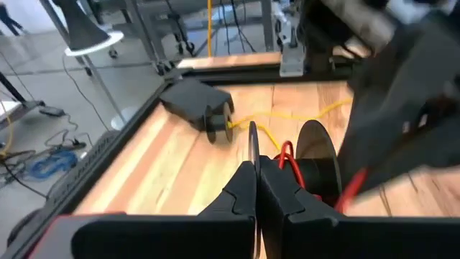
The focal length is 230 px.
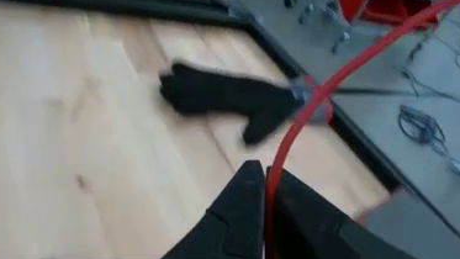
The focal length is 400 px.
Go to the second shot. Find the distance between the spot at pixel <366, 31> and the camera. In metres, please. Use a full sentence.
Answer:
Judging by eye, the spot at pixel <366, 31> is 3.22 m from the camera.
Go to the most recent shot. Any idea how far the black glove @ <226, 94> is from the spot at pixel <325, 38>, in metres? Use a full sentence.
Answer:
A string stretched from the black glove @ <226, 94> to the spot at pixel <325, 38> would measure 2.87 m.
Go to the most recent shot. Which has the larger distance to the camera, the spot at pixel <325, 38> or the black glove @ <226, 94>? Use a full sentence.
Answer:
Checking the spot at pixel <325, 38> against the black glove @ <226, 94>, the farther from the camera turns out to be the spot at pixel <325, 38>.
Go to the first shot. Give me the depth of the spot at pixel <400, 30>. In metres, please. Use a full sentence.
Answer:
Seen from the camera, the spot at pixel <400, 30> lies at a depth of 0.11 m.
